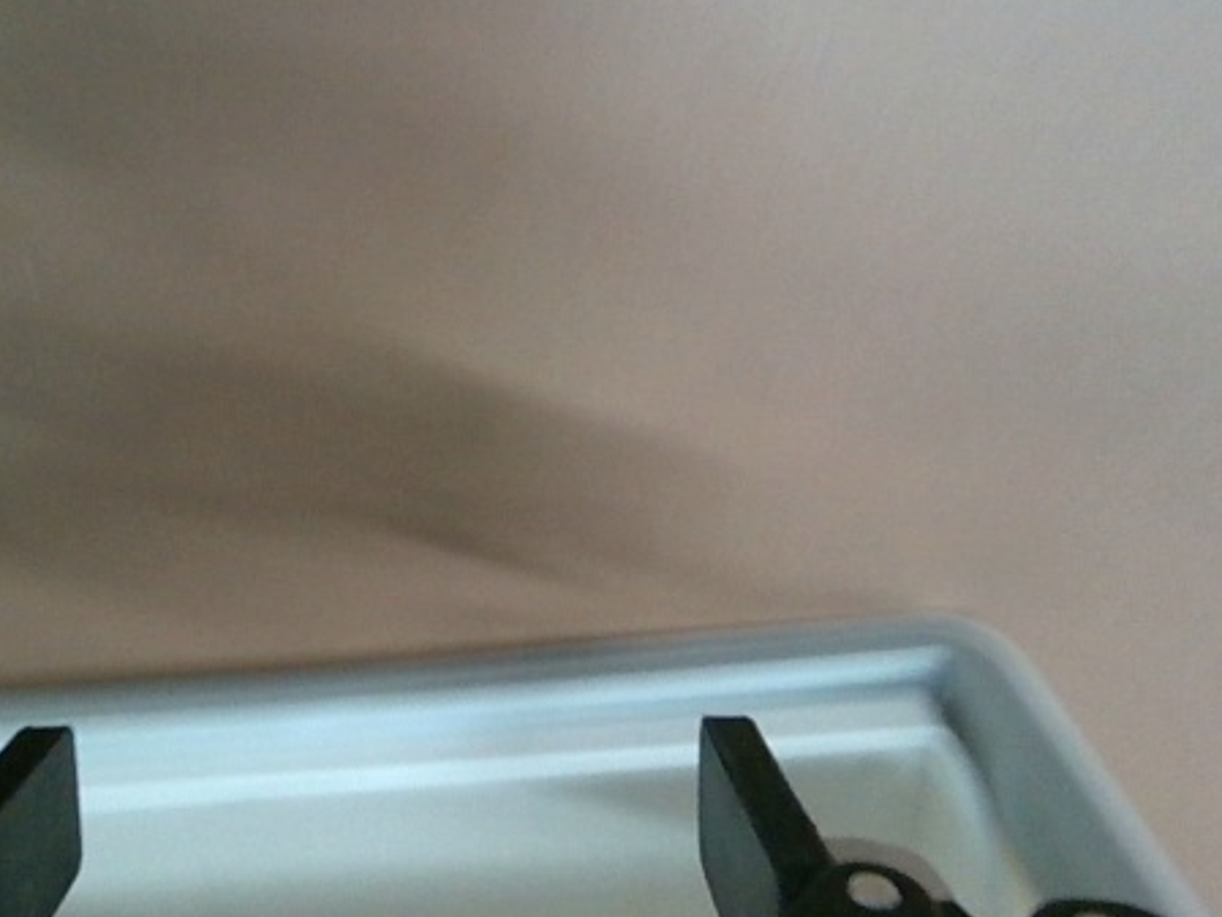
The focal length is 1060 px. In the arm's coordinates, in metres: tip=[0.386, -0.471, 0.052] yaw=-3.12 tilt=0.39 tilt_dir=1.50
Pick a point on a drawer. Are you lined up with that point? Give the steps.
Drawer: at (401, 755)
Where the gripper would land: (419, 512)
Gap right in the picture ~ -0.004 m
Gap up in the picture ~ -0.048 m
Picture right, in the arm's axes = (cos(yaw), sin(yaw)) = (cos(-3.12), sin(-3.12)) = (-1.000, -0.022)
Picture up, in the arm's axes = (-sin(yaw), cos(yaw)) = (0.022, -1.000)
Move = gap right * picture right + gap up * picture up = -0.004 * (-1.000, -0.022) + (-0.048) * (0.022, -1.000) = (0.003, 0.048) m
New position = tip + move = (0.386, -0.471) + (0.003, 0.048) = (0.389, -0.423) m
Length of the move = sqrt(0.003**2 + 0.048**2) = 0.048 m
Lined up (within 0.02 m)? 0.048 >= 0.02, so no
